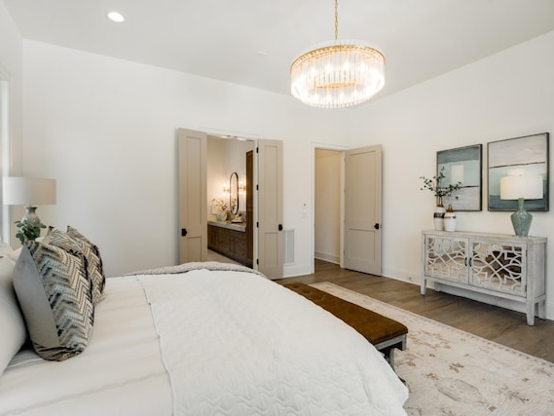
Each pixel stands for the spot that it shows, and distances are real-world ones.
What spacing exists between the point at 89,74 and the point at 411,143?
15.3ft

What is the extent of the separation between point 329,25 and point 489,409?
3430 millimetres

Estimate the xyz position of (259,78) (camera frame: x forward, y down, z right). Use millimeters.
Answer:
(4198, -1928, -266)

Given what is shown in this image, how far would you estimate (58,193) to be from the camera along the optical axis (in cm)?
329

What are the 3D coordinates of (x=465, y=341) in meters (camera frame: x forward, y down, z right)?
(2.60, 1.21, 1.71)

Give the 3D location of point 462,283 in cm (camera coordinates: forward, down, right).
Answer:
(354, 94, 229)

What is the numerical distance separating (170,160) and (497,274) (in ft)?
14.0

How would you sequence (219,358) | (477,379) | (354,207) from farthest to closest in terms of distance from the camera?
(354,207) > (477,379) > (219,358)

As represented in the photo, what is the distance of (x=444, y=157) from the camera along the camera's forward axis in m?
4.13

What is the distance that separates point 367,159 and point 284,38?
2662 millimetres

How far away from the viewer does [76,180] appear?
11.0 ft

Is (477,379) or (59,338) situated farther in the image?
(477,379)

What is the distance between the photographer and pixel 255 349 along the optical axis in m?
1.09

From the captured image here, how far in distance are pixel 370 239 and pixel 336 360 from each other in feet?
13.7

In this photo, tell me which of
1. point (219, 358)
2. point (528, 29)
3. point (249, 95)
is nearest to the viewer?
point (219, 358)

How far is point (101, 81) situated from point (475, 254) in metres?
5.07

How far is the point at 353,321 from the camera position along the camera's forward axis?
1.87 meters

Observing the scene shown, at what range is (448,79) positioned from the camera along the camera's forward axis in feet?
13.4

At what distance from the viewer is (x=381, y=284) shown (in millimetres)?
4396

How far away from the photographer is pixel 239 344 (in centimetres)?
112

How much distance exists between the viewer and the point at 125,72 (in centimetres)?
363

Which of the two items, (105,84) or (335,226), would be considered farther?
(335,226)
